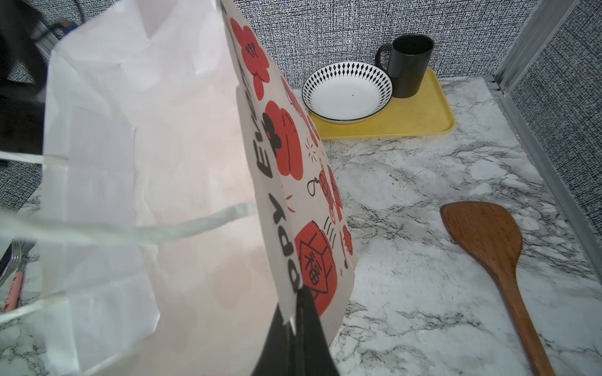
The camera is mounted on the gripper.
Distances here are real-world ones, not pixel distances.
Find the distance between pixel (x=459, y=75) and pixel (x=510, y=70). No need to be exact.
About 10 centimeters
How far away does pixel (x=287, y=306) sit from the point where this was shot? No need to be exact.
About 8 centimeters
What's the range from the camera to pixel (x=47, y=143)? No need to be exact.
About 14 centimeters
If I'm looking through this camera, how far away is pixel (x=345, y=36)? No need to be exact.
About 51 centimeters
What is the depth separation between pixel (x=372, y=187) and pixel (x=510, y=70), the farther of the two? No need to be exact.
About 10 centimeters
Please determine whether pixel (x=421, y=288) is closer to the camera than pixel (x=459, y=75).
Yes
